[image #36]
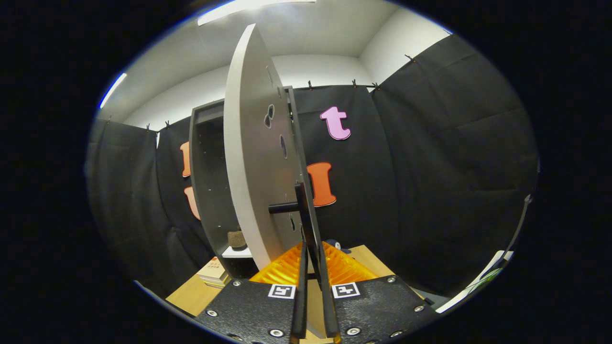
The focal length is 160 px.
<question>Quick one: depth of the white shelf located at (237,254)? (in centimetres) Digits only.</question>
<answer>42.2</answer>
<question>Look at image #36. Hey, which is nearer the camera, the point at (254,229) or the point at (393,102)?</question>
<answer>point at (254,229)</answer>
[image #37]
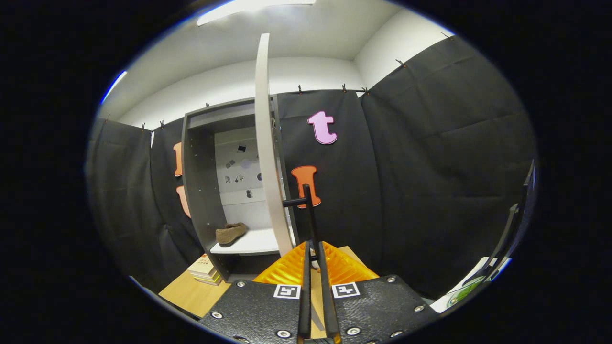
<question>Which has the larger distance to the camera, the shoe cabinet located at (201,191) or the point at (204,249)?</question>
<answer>shoe cabinet located at (201,191)</answer>
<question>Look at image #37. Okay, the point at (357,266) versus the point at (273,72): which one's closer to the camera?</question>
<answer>point at (357,266)</answer>
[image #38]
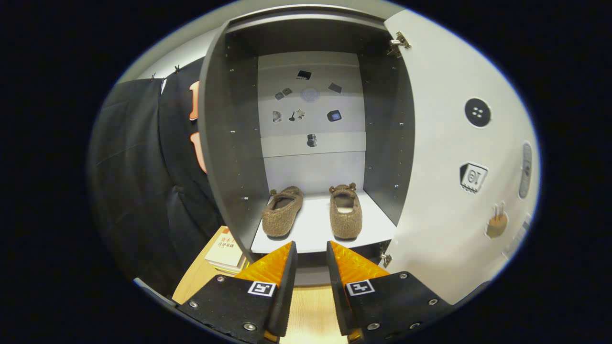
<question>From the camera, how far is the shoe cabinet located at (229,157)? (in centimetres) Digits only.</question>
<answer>25.4</answer>
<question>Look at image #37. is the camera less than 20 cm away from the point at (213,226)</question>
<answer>No</answer>
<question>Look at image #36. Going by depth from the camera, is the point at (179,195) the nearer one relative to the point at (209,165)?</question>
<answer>No</answer>
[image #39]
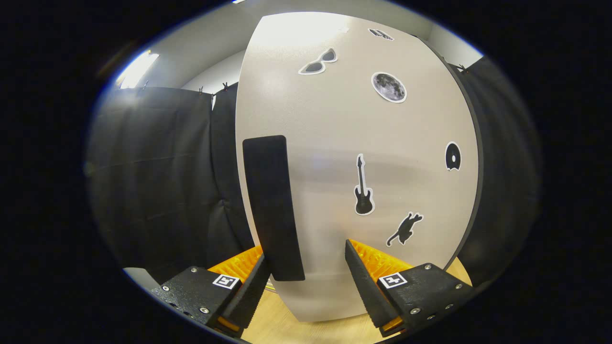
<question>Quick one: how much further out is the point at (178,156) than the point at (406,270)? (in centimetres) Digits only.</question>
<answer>60.3</answer>
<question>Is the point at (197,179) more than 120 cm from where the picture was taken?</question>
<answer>No</answer>
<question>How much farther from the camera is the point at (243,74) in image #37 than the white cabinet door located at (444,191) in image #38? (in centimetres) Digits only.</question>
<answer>78.4</answer>
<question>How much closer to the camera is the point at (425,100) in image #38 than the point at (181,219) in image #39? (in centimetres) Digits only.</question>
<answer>48.2</answer>
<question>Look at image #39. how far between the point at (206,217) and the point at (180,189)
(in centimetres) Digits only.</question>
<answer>24.7</answer>
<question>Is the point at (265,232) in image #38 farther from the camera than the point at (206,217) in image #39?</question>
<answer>No</answer>
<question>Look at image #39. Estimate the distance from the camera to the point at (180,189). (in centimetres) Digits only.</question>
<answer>66.9</answer>
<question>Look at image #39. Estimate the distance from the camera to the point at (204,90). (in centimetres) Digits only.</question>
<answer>86.1</answer>
